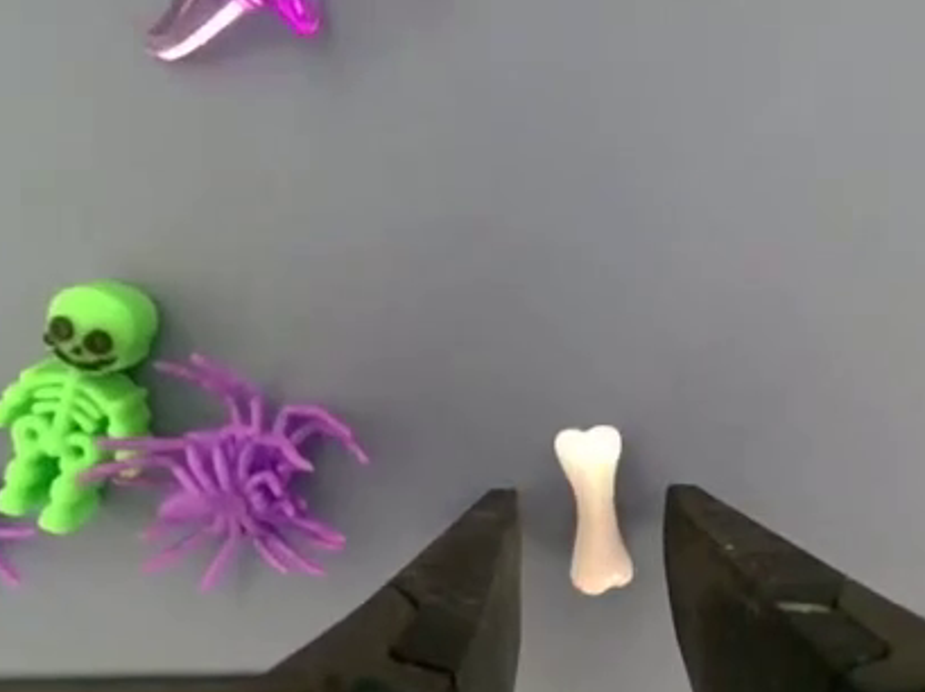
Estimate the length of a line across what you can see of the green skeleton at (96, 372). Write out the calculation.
Real size ≈ 3.5 cm
Endpoints: (12, 516), (144, 292)
Size in the image = √((144 - 12)² + (516 - 292)²) = 260 px
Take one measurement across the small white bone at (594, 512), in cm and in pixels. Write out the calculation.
Real size ≈ 2.4 cm
Endpoints: (587, 431), (602, 593)
Size in the image = √((602 - 587)² + (593 - 431)²) = 163 px
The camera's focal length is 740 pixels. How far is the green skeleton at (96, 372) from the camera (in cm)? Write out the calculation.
Depth = focal length × real size / size in the image = 740 × 3.5 / 260 = 10.0 cm
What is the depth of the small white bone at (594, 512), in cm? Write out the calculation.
Depth = focal length × real size / size in the image = 740 × 2.4 / 163 = 10.9 cm
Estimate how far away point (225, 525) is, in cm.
10.3
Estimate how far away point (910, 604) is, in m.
0.115
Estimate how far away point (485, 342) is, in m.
0.105
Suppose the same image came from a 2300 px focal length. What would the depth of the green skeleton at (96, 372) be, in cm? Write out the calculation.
Depth = focal length × real size / size in the image = 2300 × 3.5 / 260 = 31.0 cm
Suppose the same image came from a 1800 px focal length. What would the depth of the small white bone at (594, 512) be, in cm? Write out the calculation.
Depth = focal length × real size / size in the image = 1800 × 2.4 / 163 = 26.5 cm
